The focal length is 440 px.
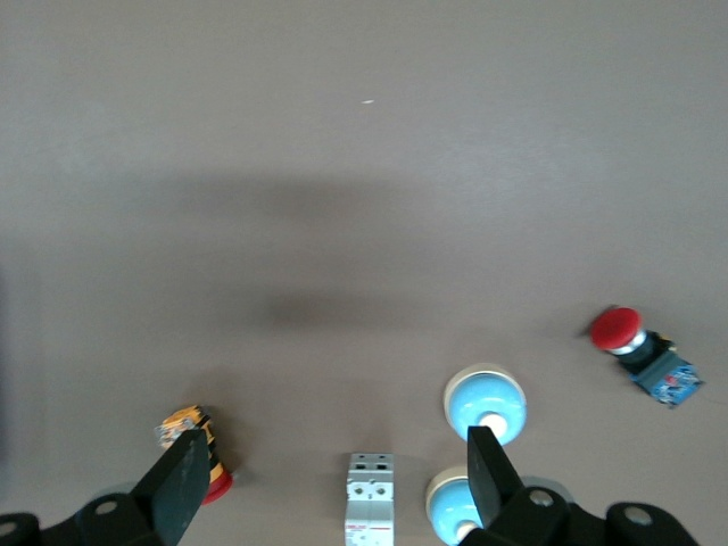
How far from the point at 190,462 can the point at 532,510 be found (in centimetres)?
9.7

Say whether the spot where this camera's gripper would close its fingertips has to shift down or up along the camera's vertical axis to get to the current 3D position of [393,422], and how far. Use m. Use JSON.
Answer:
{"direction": "down", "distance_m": 0.066}

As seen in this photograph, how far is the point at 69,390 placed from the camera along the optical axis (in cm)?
38.9

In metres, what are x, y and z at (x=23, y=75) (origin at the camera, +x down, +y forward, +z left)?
(-0.153, 0.335, 0.263)

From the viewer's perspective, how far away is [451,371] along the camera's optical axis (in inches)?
14.28

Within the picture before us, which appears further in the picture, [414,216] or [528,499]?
[414,216]

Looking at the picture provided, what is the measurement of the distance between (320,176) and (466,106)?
12.0 centimetres

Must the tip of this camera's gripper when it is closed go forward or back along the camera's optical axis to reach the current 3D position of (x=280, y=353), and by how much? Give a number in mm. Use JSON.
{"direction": "forward", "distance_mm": 205}

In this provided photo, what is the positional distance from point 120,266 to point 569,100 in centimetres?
37.2

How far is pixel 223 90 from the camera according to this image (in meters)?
0.33

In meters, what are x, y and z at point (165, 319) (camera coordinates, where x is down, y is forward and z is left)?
(0.037, 0.369, 0.169)

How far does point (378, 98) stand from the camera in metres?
0.32

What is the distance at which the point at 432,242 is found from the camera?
0.34 metres

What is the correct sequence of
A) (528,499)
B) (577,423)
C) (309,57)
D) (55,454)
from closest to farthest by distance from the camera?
(528,499), (309,57), (577,423), (55,454)

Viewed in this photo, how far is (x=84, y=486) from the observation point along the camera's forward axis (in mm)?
409

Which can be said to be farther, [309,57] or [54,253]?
[54,253]

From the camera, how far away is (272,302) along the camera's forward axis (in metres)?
0.36

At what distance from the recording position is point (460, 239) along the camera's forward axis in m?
0.34

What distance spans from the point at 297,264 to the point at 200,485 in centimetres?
22.4

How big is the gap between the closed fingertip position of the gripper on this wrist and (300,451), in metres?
0.25

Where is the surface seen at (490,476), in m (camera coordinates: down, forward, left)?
(0.054, 0.118, -0.034)

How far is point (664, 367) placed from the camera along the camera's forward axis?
320mm

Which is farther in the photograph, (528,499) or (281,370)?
(281,370)

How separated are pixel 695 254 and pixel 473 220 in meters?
0.17

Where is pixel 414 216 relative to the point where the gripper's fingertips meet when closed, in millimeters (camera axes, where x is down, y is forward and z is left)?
(-104, 175, -48)

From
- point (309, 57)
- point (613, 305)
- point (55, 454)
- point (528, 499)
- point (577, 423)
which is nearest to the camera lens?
point (528, 499)

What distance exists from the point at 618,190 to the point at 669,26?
0.11m
